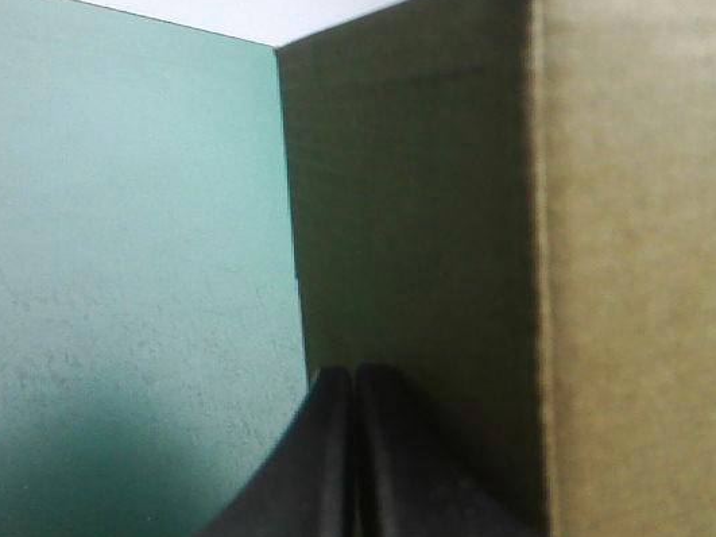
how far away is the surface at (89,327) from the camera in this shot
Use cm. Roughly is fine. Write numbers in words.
forty-four centimetres
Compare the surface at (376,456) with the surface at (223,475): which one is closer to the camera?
the surface at (376,456)
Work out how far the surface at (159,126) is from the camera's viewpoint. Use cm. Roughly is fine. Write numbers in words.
fifty-six centimetres
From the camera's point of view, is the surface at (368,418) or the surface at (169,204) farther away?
the surface at (169,204)
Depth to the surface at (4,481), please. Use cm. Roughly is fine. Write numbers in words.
thirty-six centimetres
